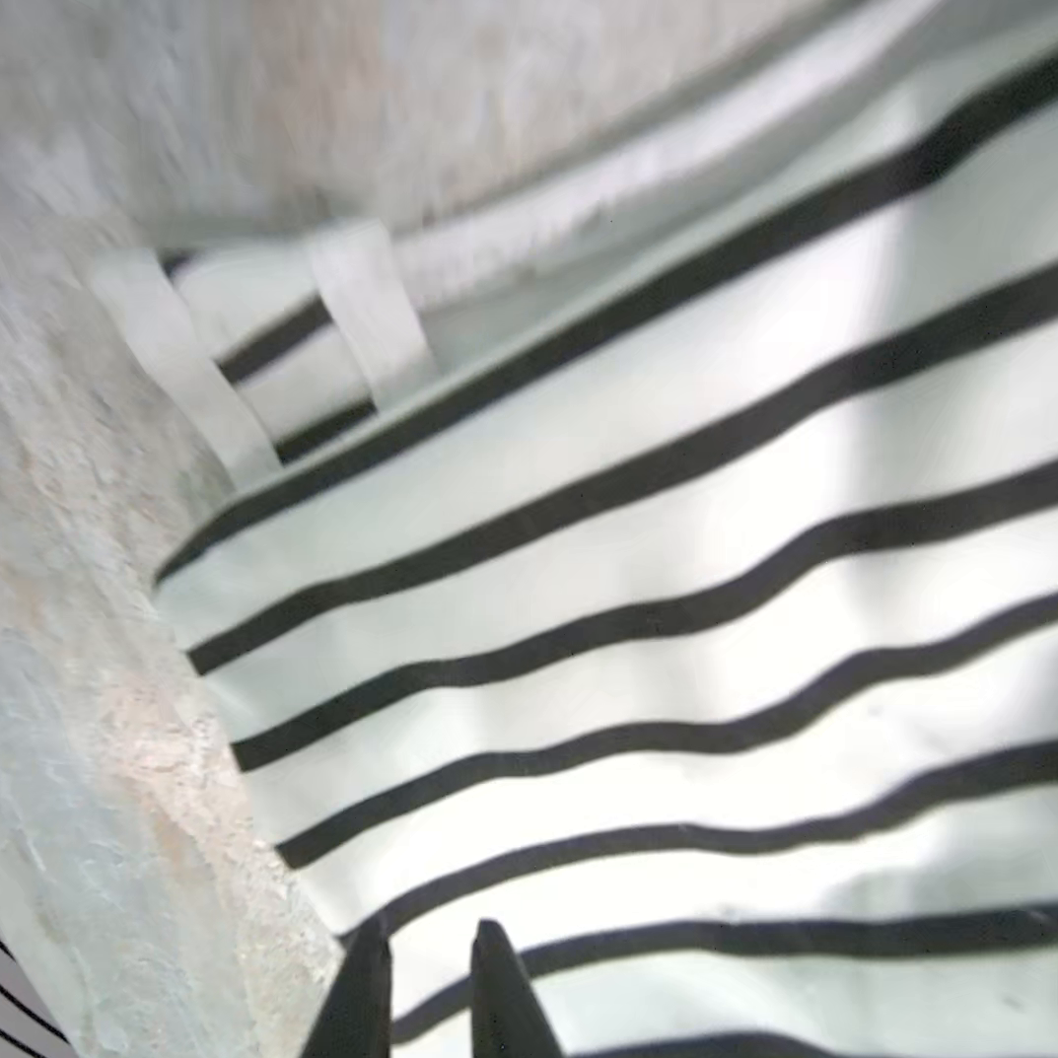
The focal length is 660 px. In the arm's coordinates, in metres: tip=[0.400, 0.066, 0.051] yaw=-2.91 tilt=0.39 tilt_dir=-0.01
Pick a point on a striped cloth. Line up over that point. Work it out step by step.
Striped cloth: at (827, 578)
Where the gripper would land: (504, 774)
Offset right in the picture ≈ 0.046 m
Offset up in the picture ≈ 0.046 m
Picture right, in the arm's axes = (cos(yaw), sin(yaw)) = (cos(-2.91), sin(-2.91)) = (-0.973, -0.230)
Picture up, in the arm's axes = (-sin(yaw), cos(yaw)) = (0.230, -0.973)
Move = offset right × picture right + offset up × picture up = 0.046 × (-0.973, -0.230) + 0.046 × (0.230, -0.973) = (-0.034, -0.055) m
Target = tip + move = (0.400, 0.066) + (-0.034, -0.055) = (0.366, 0.011) m
Length of the move = √((-0.034)² + (-0.055)²) = 0.065 m
Lined up before the move (within 0.02 m)? 0.065 ≥ 0.02, so no
